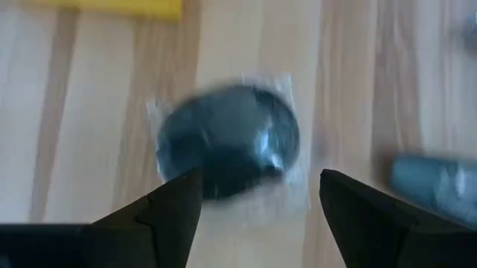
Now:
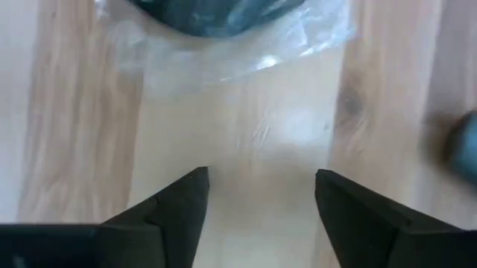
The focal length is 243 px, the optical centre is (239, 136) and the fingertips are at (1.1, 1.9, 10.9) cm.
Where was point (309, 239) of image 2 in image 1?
[298, 245]
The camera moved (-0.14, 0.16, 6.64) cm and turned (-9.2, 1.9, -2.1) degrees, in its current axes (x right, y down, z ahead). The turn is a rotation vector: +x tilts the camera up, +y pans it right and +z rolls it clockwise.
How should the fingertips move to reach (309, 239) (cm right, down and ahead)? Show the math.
In image 1: (298, 245)
Lens distortion: small
Corrected for the turn = (298, 245) rotated by (9.2, -1.9, 2.1) degrees = (283, 202)
Parallax in y = 202 - 239 = -37 px
Pixels from centre = 202 - 136 = 66 px
Depth = (focal length * move down - pixels from centre * move ahead) / parallax = (243 * 0.16 - 66 * 6.64) / (-37) = (38.88 - 438.24) / (-37) = -399.36 / (-37) = 10.8 cm
Right of the camera = (x - centre x) * depth / focal length = (309 - 239) * 10.8 / 243 = 3.1 cm
Down from the camera = (y - centre y) * depth / focal length = (239 - 136) * 10.8 / 243 = 4.6 cm
From the fingertips = (right, down, depth) - fingertips = (3.1, 4.6, 10.8) - (1.1, 1.9, 10.9) = (2.0, 2.7, -0.1) cm
Is that point where the fingertips would close? no
